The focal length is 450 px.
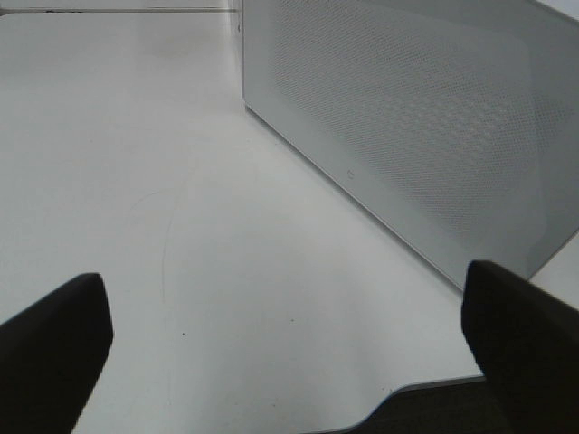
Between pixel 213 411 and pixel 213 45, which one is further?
pixel 213 45

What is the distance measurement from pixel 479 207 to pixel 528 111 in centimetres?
8.4

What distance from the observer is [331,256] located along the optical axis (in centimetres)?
40.8

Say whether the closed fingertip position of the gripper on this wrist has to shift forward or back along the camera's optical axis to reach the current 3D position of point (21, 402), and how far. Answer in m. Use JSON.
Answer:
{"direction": "back", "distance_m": 0.037}

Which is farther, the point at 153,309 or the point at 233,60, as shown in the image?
the point at 233,60

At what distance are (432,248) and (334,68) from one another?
17.5cm

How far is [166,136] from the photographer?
49.6 centimetres

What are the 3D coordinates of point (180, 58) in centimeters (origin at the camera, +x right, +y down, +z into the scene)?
(-14.2, -18.4, 59.3)

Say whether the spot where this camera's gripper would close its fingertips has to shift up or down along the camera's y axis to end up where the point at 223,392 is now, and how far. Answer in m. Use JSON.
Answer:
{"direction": "down", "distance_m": 0.110}

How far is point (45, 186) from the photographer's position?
440mm

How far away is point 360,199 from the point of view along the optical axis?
437mm

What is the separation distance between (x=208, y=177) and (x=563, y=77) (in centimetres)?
32.2

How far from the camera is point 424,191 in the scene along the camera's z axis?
1.168ft

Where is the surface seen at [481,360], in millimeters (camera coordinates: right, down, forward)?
(49, 41, 114)

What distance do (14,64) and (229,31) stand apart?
0.28 m

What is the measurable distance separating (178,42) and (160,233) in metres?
0.32

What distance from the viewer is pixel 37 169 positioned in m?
0.45

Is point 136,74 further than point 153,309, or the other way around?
point 136,74

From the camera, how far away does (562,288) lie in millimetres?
402

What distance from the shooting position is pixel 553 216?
0.903 feet

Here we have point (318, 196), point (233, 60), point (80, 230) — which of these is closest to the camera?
point (80, 230)

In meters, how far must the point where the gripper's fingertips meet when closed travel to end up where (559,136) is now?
0.21

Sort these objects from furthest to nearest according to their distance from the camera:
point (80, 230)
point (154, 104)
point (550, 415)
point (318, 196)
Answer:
point (154, 104) → point (318, 196) → point (80, 230) → point (550, 415)

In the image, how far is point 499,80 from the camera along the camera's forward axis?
0.856 ft

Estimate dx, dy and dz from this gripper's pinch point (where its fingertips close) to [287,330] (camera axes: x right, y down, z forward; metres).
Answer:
(0.000, 0.076, 0.239)

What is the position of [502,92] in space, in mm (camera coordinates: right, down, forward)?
(125, -61, 263)

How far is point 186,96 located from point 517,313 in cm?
50.1
